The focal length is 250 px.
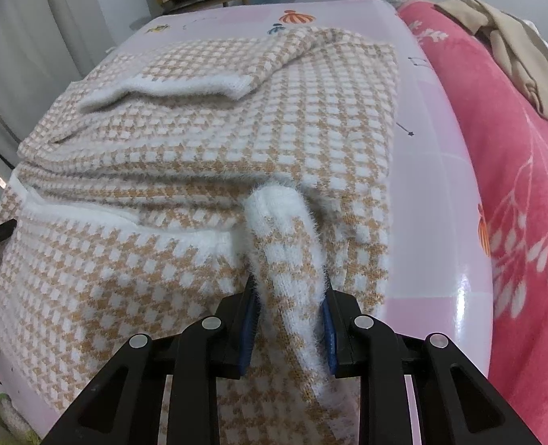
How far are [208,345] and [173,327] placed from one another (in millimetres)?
47

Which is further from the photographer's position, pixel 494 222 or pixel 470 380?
pixel 494 222

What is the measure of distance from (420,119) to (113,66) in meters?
0.34

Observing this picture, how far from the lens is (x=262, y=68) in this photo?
0.16 m

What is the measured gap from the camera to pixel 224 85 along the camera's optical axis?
0.15 metres

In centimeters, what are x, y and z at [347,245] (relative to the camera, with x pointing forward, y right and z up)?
(10.7, 3.3, -1.0)

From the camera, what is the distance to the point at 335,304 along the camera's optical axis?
0.09 meters

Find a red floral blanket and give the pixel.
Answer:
[526,193]

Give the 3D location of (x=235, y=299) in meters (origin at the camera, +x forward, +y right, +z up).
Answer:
(0.093, -0.015, -0.030)

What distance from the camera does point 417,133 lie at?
0.15m

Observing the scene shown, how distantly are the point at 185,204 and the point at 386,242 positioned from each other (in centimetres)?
10.6

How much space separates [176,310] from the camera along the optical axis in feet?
0.35

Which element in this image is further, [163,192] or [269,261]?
[163,192]

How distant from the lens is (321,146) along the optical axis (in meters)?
0.13

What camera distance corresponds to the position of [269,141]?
127 mm

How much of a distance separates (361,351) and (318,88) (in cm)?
16.1

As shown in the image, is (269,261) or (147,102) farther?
(147,102)

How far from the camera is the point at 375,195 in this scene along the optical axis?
0.12 m
